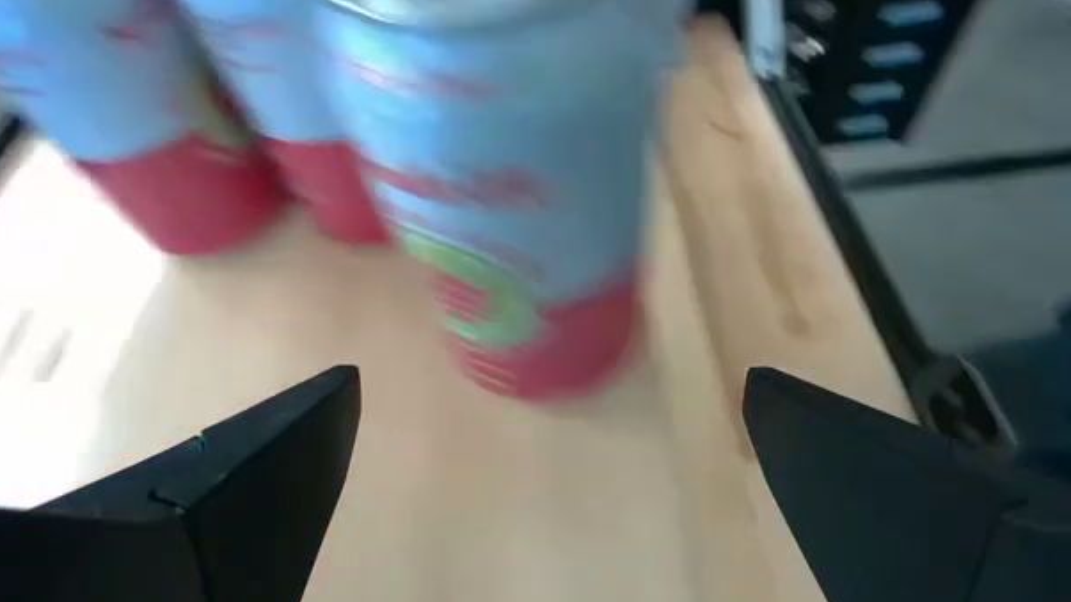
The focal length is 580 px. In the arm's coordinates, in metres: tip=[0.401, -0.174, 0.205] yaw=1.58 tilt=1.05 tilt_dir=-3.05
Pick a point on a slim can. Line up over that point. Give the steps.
Slim can: at (244, 4)
Going straight down, the gripper lands at: (578, 509)
Error right in the image ≈ -0.070 m
Error up in the image ≈ 0.092 m
Image right, in the arm's axes = (cos(yaw), sin(yaw)) = (cos(1.58), sin(1.58)) = (-0.009, 1.000)
Image up, in the arm's axes = (-sin(yaw), cos(yaw)) = (-1.000, -0.009)
Move = error right × image right + error up × image up = -0.070 × (-0.009, 1.000) + 0.092 × (-1.000, -0.009) = (-0.091, -0.071) m
Target = tip + move = (0.401, -0.174) + (-0.091, -0.071) = (0.310, -0.245) m
Distance to move = √((-0.091)² + (-0.071)²) = 0.115 m
Lined up to begin with (within 0.02 m)? 0.115 ≥ 0.02, so no
